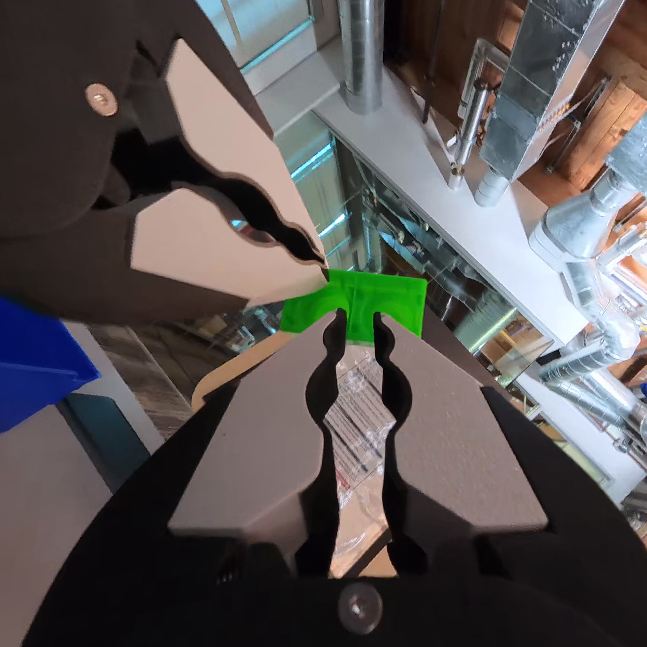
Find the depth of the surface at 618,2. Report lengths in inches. 61.1 inches
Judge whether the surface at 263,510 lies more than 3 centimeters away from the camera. Yes
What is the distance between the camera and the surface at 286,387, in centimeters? 9.6 centimeters
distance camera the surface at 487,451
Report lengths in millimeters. 73 millimeters
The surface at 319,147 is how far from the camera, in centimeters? 459.8 centimeters
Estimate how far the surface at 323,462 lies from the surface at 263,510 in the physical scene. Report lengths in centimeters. 1.4 centimeters
